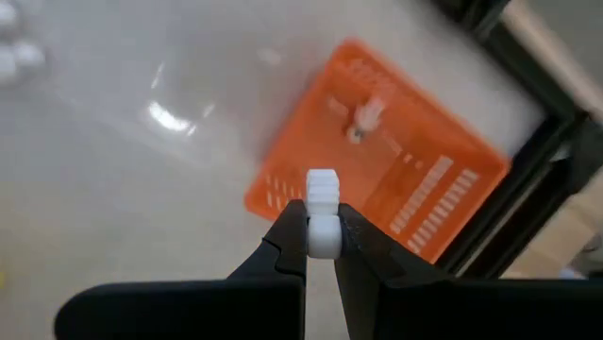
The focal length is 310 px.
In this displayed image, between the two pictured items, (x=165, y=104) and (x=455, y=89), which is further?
(x=455, y=89)

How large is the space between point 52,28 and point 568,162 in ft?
1.36

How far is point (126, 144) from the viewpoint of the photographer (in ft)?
0.69

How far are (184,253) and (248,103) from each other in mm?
132

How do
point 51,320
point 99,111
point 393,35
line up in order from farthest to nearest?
point 51,320 → point 393,35 → point 99,111

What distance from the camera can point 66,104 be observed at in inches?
7.59

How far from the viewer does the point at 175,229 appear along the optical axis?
0.24 metres

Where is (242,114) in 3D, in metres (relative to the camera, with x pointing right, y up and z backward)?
(-0.042, 0.039, -0.219)

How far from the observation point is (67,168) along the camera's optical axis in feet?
0.68

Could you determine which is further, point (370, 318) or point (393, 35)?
point (393, 35)

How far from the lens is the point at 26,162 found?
0.656 ft

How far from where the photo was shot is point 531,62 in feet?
0.78

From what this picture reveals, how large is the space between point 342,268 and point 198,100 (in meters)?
0.16

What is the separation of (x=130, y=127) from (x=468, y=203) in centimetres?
24.4

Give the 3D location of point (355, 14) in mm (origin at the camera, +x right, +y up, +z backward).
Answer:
(37, 107, -210)

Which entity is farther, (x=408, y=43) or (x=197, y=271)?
(x=197, y=271)

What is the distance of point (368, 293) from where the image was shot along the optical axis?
69mm

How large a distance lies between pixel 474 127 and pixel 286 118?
6.46 inches

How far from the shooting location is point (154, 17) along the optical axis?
186 mm

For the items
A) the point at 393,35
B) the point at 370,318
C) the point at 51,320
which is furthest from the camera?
the point at 51,320

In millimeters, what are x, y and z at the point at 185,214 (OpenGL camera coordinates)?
(-89, -34, -236)

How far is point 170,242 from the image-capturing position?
24.2 cm

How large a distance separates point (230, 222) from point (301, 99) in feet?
0.36
